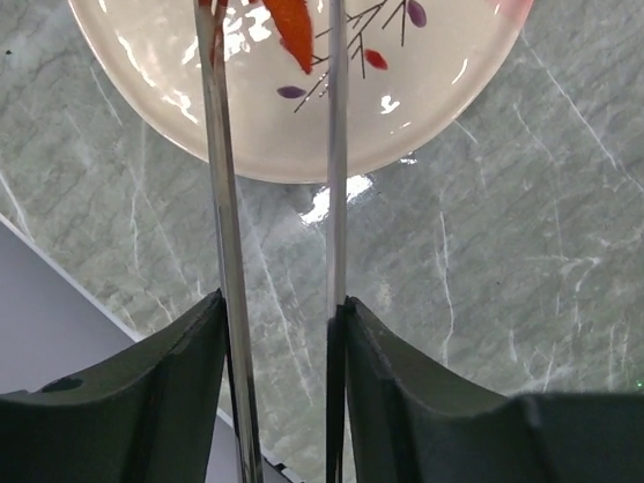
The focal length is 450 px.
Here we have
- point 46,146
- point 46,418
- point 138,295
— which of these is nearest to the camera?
point 46,418

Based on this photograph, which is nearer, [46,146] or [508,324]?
[46,146]

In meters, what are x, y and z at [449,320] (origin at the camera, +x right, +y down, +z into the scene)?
(0.081, 0.051, 0.292)

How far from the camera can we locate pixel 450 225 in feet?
0.866

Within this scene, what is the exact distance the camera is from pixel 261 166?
23.3 cm

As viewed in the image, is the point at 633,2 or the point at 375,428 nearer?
the point at 375,428

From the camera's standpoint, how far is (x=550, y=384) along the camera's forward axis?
0.317 meters

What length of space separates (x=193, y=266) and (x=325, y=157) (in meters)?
0.104

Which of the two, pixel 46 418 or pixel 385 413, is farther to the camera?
pixel 385 413

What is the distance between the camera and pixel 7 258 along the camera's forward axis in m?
0.266

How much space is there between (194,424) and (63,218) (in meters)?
0.199

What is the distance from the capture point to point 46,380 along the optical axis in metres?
0.251

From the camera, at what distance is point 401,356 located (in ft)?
0.308

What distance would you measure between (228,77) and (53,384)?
0.177 metres

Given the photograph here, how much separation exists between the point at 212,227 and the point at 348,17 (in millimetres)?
131

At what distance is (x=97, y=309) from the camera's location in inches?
11.11

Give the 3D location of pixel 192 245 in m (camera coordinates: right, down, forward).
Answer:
(-0.076, 0.002, 0.264)

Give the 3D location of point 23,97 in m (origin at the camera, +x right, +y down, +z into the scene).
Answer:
(-0.153, -0.074, 0.226)

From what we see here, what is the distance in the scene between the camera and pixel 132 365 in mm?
85

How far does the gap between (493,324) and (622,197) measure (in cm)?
10.4

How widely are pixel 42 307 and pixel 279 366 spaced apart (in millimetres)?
155

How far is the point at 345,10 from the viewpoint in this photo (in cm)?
20.8

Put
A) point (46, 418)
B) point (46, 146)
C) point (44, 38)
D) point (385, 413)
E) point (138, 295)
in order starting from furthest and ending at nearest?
point (138, 295)
point (46, 146)
point (44, 38)
point (385, 413)
point (46, 418)
